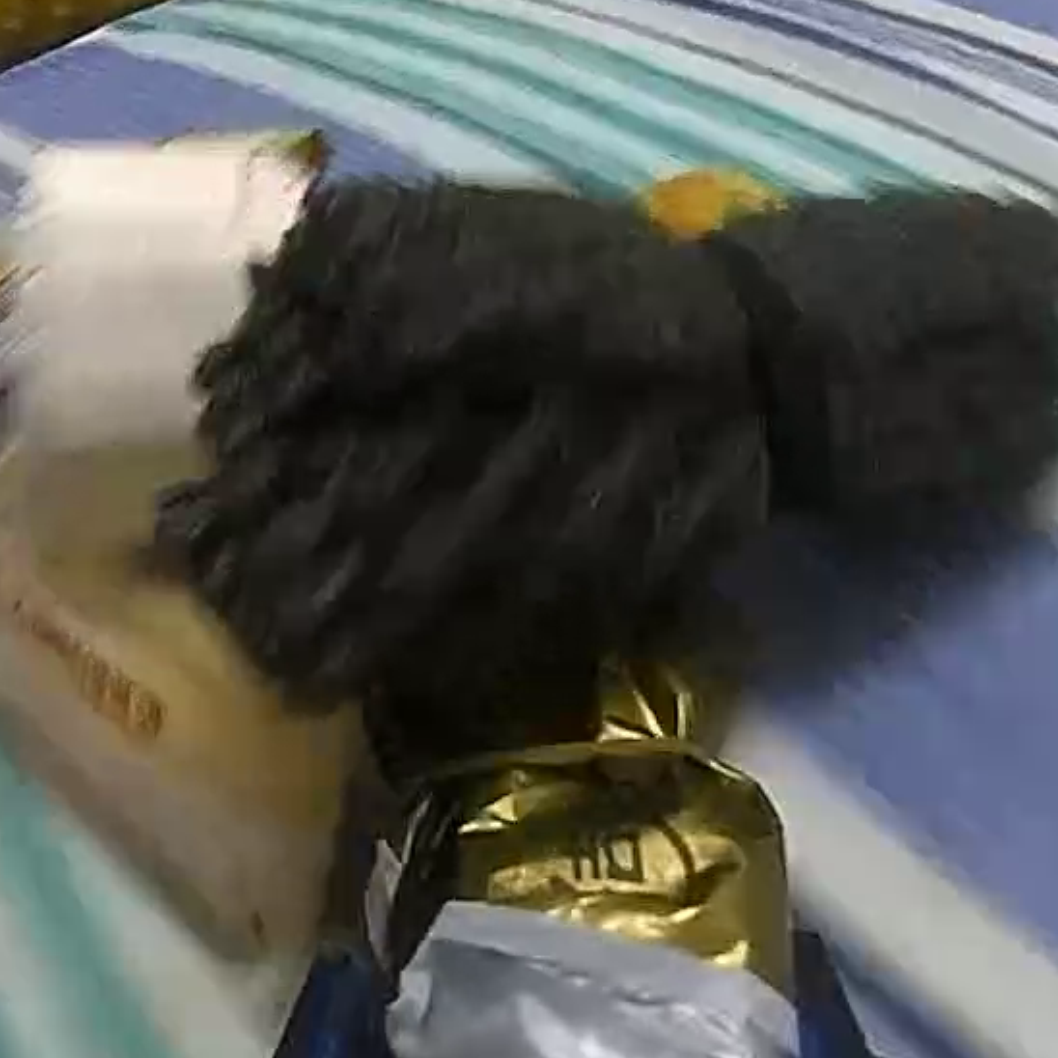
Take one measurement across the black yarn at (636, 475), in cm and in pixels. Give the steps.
Real size ≈ 4.9 cm
Endpoints: (633, 646), (641, 217)
Size in pixels = √((641 − 633)² + (646 − 217)²) = 429 px
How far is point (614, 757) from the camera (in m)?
0.121
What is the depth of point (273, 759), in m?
0.139
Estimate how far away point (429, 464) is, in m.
0.116
